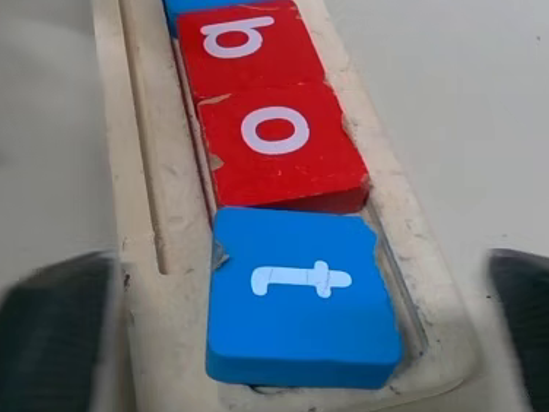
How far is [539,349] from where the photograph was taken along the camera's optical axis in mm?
86

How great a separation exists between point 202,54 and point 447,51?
0.233 feet

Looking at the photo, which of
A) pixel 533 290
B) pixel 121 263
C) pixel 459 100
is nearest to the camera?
pixel 533 290

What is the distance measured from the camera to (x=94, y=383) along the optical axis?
8.1cm

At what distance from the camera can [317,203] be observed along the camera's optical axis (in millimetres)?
115

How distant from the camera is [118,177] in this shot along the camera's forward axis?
12.2 cm

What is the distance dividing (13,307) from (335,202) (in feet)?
0.214

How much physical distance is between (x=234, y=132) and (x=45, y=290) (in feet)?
0.193

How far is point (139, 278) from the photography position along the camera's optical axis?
108 mm

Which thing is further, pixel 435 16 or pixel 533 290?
pixel 435 16

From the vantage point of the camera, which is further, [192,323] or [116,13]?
[116,13]

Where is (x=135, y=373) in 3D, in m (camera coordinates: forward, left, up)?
(0.099, 0.024, -0.029)

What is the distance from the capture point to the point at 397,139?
0.144 meters

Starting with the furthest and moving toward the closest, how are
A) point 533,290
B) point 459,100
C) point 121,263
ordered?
point 459,100 > point 121,263 > point 533,290

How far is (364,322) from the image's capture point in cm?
9.3

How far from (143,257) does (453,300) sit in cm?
6.0

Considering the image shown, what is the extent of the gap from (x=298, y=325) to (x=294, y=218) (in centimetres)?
2.2

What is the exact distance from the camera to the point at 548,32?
0.169 meters

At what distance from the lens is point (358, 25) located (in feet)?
0.557

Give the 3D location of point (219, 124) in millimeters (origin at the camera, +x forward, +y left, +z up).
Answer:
(123, 12, 17)

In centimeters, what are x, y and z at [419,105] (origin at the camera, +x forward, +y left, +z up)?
(15.1, -3.8, 2.6)
